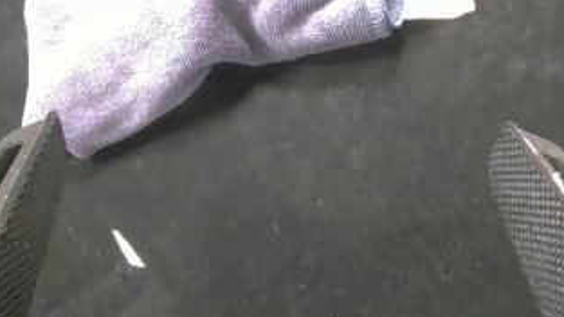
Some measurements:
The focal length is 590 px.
Input: Which is nearest the camera out of point (11, 272) and point (393, 287)? Use a full sentence.
Output: Looking at point (11, 272) and point (393, 287), the camera sits closer to point (11, 272).
Input: How far away does point (238, 29) sit from the point where this was shot? [inches] Use a full sentence.
Output: The distance between the lens and point (238, 29) is 9.4 in.
Input: Check whether the distance from the camera to point (260, 119) is below 18 in.
Output: Yes
Input: What's the distance to point (229, 98) from the camera position? [inches] Use a full sentence.
Output: Measured from the camera, point (229, 98) is 10.1 in away.
Input: Does point (76, 114) lie beyond 4 in of the camera?
Output: Yes
Input: Could you estimate how far point (386, 112) is from the camera? [inches] Use a full sentence.
Output: Along the camera's viewing axis, point (386, 112) is 9.4 in out.
Input: What is the Euclidean distance between point (260, 119) and point (229, 98)? [inches] Use a full sentence.
Output: Point (229, 98) lies at a distance from point (260, 119) of about 0.7 in.
